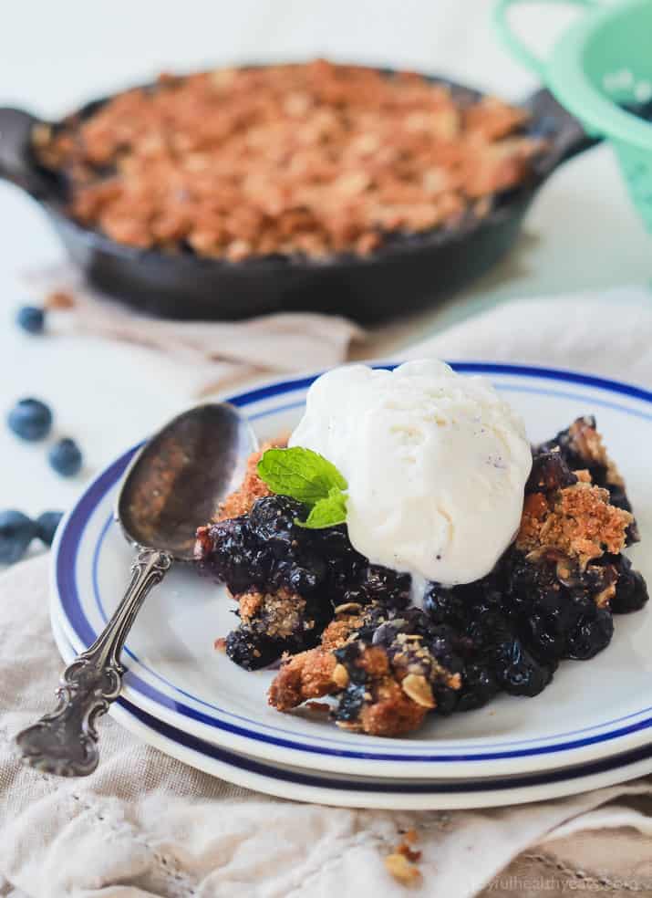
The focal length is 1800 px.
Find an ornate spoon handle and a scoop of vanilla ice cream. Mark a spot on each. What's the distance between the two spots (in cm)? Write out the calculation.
Ornate spoon handle: at (90, 685), depth ≈ 46.9 cm
Scoop of vanilla ice cream: at (422, 465), depth ≈ 48.9 cm
Difference across the image ≈ 10.4 cm
Depth difference = 48.9 - 46.9 = 2.0 cm
Total distance = √(difference across the image² + depth difference²) = √(10.4² + 2.0²) = 10.6 cm
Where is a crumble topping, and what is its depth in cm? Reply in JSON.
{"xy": [284, 161], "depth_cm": 78.7}
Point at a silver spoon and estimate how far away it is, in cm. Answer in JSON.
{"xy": [159, 542], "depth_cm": 53.6}
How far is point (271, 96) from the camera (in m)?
0.850
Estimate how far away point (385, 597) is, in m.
0.488
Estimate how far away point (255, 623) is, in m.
0.492
